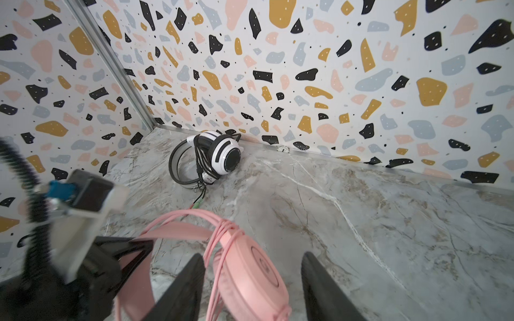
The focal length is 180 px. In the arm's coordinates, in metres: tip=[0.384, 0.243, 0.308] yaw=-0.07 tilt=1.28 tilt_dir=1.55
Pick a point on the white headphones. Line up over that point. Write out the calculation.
White headphones: at (218, 151)
Where the gripper would land: (269, 306)
Offset right in the picture: about -0.110 m
Offset up in the picture: about 0.308 m
Picture right, in the arm's axes = (cos(yaw), sin(yaw)) = (cos(-0.07), sin(-0.07)) = (0.998, -0.070)
Picture up, in the arm's axes = (-sin(yaw), cos(yaw)) = (0.070, 0.998)
Move = offset right * picture right + offset up * picture up = -0.110 * (0.998, -0.070) + 0.308 * (0.070, 0.998) = (-0.088, 0.315) m
New position = tip + move = (0.384, 0.243) + (-0.088, 0.315) = (0.296, 0.558) m
Distance to move = sqrt((-0.088)^2 + 0.315^2) = 0.327 m
Lined up before the move (within 0.02 m)? 0.327 >= 0.02, so no
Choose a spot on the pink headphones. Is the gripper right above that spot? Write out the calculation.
Pink headphones: at (249, 284)
Where the gripper would land: (269, 306)
Offset right in the picture: about -0.019 m
Offset up in the picture: about 0.017 m
Picture right, in the arm's axes = (cos(yaw), sin(yaw)) = (cos(-0.07), sin(-0.07)) = (0.998, -0.070)
Picture up, in the arm's axes = (-sin(yaw), cos(yaw)) = (0.070, 0.998)
Move = offset right * picture right + offset up * picture up = -0.019 * (0.998, -0.070) + 0.017 * (0.070, 0.998) = (-0.018, 0.018) m
New position = tip + move = (0.384, 0.243) + (-0.018, 0.018) = (0.366, 0.261) m
Distance to move = sqrt((-0.018)^2 + 0.018^2) = 0.025 m
Lined up (within 0.02 m)? 0.025 >= 0.02, so no
